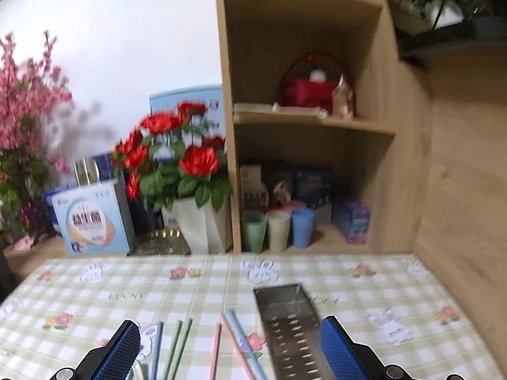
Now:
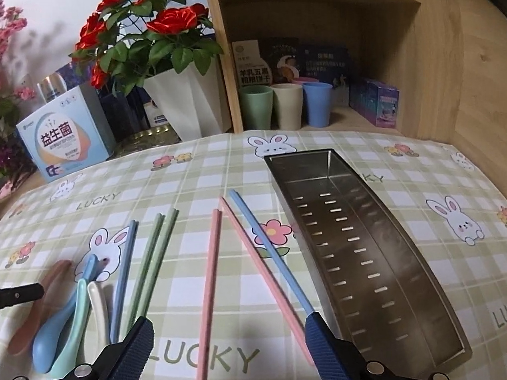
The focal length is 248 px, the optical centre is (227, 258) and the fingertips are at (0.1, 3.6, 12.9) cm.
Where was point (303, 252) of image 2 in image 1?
[270, 356]
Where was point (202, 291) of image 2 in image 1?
[208, 374]
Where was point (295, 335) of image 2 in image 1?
out of view
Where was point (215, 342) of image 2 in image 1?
out of view
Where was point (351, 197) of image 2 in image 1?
[308, 318]
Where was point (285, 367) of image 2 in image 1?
out of view
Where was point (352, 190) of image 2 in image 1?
[310, 313]
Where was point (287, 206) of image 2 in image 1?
[263, 325]
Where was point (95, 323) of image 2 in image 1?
out of view
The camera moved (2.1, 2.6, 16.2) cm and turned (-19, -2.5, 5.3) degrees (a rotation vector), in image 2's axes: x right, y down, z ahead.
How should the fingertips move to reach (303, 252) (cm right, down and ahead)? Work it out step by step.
Match in image 1: (270, 356)
Lens distortion: too large to triangulate
Depth by eye ~ 21.6 cm
Right of the camera ~ 6.9 cm
Down from the camera ~ -0.6 cm
From the fingertips = (right, down, depth) - fingertips = (6.9, -0.6, 21.6) - (0.1, 3.6, 12.9) = (6.8, -4.2, 8.7) cm
Between the fingers? no
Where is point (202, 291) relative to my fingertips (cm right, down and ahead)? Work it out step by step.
Match in image 1: (208, 374)
Lens distortion: small
Without the rotation = (208, 374) rotated by (19, 2.5, -5.3) degrees = (226, 285)
Parallax in x = 226 - 202 = 24 px
Pixels from centre = 226 - 227 = -1 px
Depth = (focal length * move right - pixels from centre * move ahead) / parallax = (248 * 2.1 - (-1) * 16.2) / 24 = (520.8 - (-16.2)) / 24 = 537 / 24 = 22.4 cm
Right of the camera = (x - centre x) * depth / focal length = (202 - 227) * 22.4 / 248 = -2.3 cm
Down from the camera = (y - centre y) * depth / focal length = (291 - 258) * 22.4 / 248 = 3.0 cm
From the fingertips = (right, down, depth) - fingertips = (-2.3, 3.0, 22.4) - (0.1, 3.6, 12.9) = (-2.4, -0.6, 9.5) cm
Between the fingers? no
